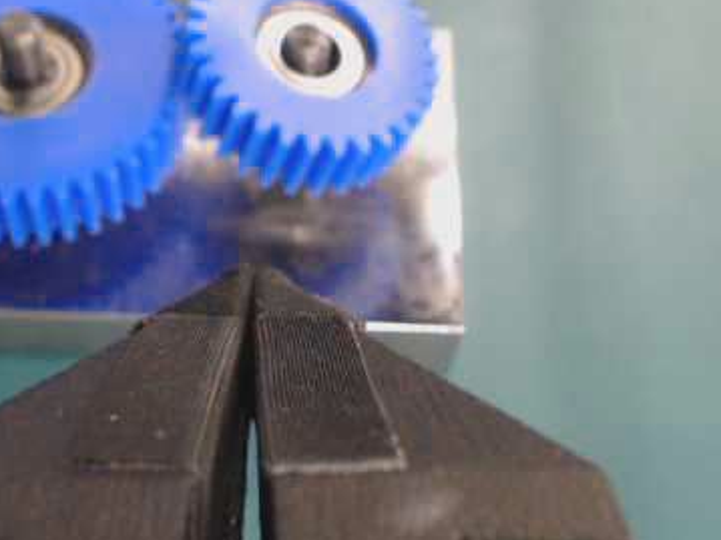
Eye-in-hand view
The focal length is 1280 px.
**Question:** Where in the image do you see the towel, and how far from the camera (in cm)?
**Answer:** can't see any towel

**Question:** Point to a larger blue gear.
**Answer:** (23,85)

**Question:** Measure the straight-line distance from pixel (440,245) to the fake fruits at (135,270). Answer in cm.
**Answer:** fake fruits not found

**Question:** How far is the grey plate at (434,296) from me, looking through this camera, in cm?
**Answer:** 29.9

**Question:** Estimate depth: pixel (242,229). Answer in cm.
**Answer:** 30.5

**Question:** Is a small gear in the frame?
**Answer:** yes

